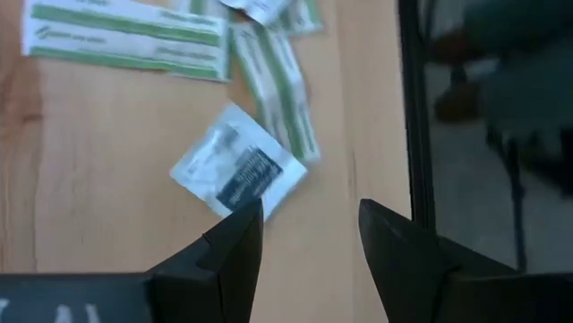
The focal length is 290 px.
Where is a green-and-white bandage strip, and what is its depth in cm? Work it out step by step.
Location: (267, 59)
Edge pixels: (255, 25), (302, 160)
Apparent span = √((302 - 255)² + (160 - 25)²) = 143 px
True span ≈ 8.3 cm
Distance from the camera = focal length × true span / apparent span = 290 × 8.3 / 143 = 16.8 cm
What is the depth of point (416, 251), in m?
0.068
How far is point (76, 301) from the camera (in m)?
0.034
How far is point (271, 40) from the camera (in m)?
0.170
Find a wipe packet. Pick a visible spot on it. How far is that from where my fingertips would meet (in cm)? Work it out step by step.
Where the fingertips would meet: at (315, 214), depth ≈ 11.0 cm
Wipe packet: at (235, 169), depth ≈ 16.0 cm
Ahead = object depth - fingertip depth = 16.0 - 11.0 = 5.0 cm
Right of the fingertips ≈ -3.9 cm
Down from the fingertips ≈ -1.6 cm
Total distance = √(ahead² + right² + down²) = √(5.0² + (-3.9)² + (-1.6)²) = 6.5 cm
